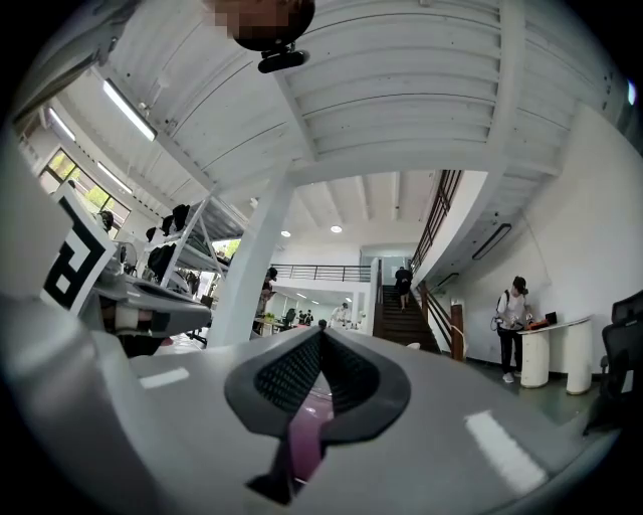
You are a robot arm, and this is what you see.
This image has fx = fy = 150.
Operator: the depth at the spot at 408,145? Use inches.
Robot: 47.3 in
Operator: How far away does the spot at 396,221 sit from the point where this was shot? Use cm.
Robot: 701.5 cm
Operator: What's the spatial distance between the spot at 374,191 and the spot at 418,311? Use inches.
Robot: 185.3 in
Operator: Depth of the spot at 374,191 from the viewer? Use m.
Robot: 5.805 m
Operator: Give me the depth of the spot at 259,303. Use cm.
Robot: 242.6 cm
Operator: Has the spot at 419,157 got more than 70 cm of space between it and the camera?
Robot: Yes
